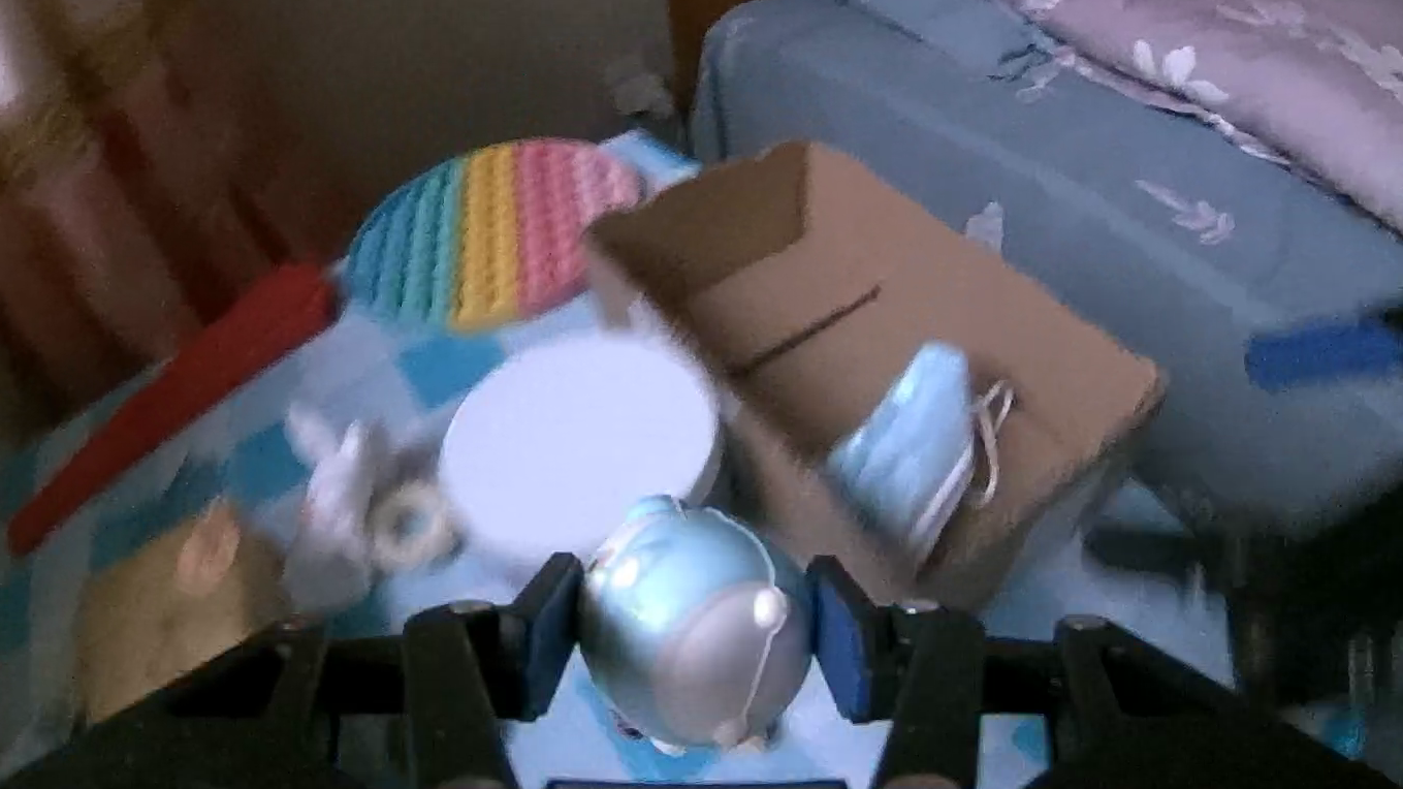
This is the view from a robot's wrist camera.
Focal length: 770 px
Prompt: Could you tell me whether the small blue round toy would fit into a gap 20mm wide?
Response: no

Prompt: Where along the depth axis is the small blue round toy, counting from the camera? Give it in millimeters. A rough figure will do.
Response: 121

